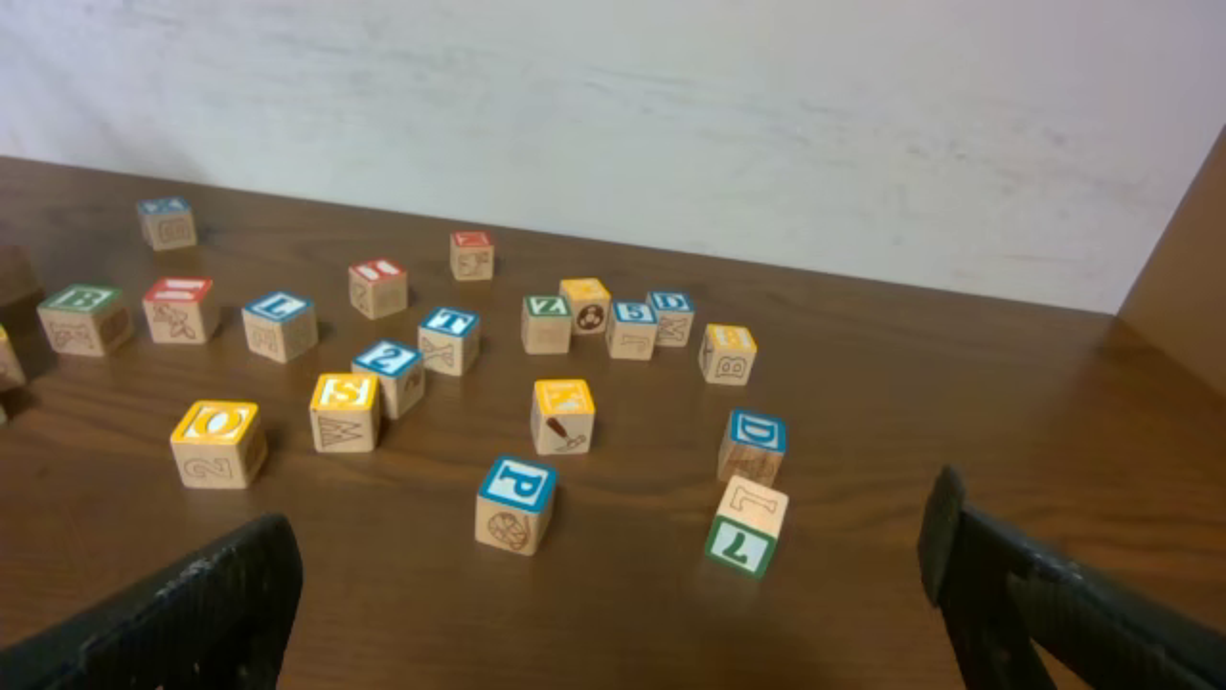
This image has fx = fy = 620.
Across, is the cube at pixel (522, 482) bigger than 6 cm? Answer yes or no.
no

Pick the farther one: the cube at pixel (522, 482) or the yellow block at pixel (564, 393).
the yellow block

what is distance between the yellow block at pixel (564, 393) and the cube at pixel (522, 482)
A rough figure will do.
around 7 cm

